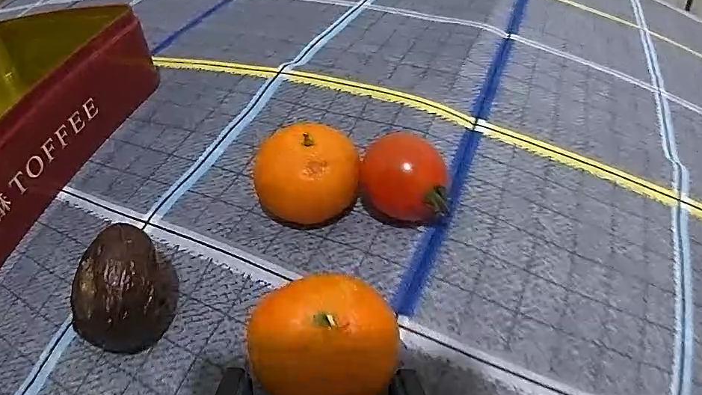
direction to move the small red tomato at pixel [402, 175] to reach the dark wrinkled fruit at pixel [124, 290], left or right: left
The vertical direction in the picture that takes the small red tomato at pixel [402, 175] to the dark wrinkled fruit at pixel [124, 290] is down.
